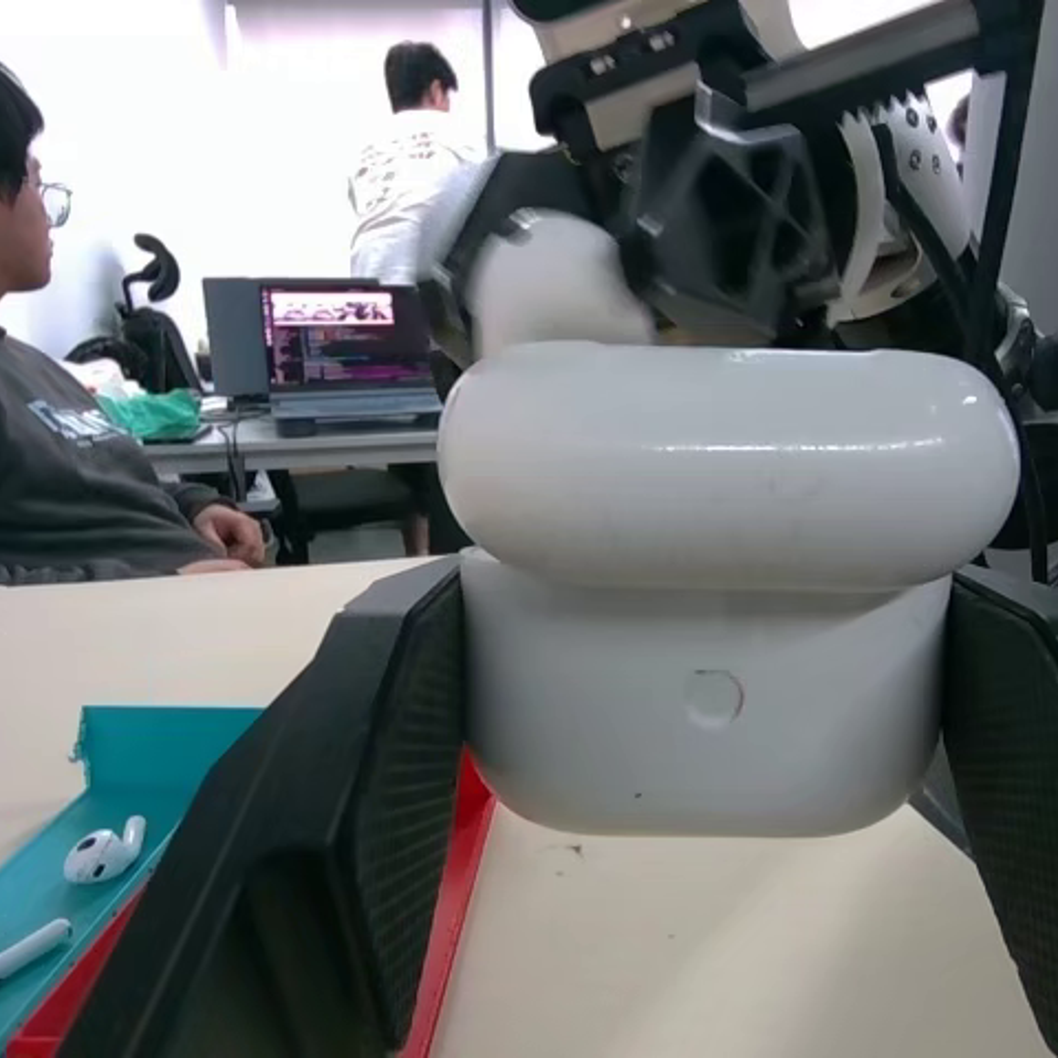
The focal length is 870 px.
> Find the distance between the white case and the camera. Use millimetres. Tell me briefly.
Somewhere near 86 mm.
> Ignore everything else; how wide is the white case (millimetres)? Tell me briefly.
Just about 49 mm.
